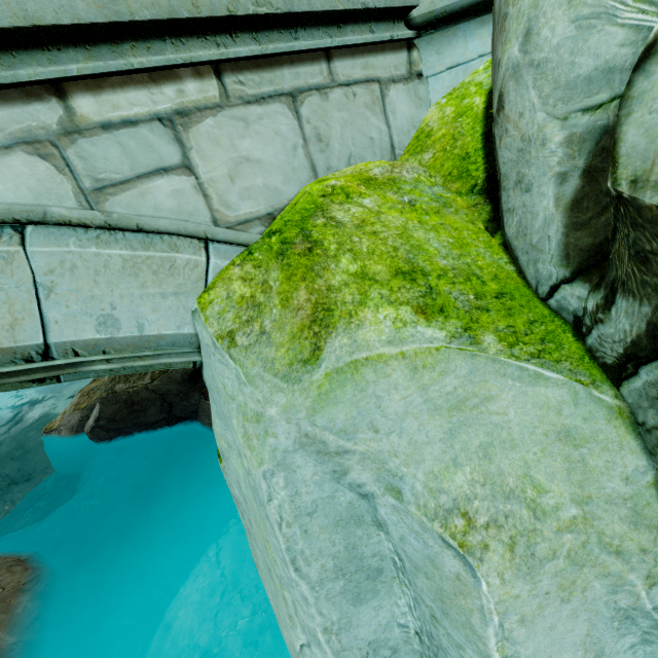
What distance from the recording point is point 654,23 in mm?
998

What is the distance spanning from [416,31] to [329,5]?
884 millimetres

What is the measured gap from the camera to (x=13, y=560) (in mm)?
5285

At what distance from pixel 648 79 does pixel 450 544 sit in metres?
1.63

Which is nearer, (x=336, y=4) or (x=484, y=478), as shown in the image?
(x=484, y=478)

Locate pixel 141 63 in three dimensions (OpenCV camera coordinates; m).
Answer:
(-0.96, -1.36, 1.68)

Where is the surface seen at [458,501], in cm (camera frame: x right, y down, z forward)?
(56, 74, 142)

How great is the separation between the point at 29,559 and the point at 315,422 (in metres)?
7.05

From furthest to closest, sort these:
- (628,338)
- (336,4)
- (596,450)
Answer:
(336,4) > (596,450) > (628,338)

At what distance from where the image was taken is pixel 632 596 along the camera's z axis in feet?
4.42

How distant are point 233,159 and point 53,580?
269 inches

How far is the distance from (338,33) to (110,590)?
24.3 ft

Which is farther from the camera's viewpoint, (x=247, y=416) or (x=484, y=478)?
(x=247, y=416)

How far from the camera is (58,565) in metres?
5.34

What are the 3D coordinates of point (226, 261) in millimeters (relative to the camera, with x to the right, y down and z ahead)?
(-635, -418, 2043)

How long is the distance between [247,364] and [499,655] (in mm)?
1644

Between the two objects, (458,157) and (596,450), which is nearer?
(596,450)

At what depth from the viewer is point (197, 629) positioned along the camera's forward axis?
443cm

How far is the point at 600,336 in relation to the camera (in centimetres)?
135

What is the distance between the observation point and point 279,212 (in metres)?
2.30

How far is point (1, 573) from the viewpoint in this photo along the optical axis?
502cm

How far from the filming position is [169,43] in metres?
1.74

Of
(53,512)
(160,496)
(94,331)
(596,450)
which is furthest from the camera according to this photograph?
(53,512)
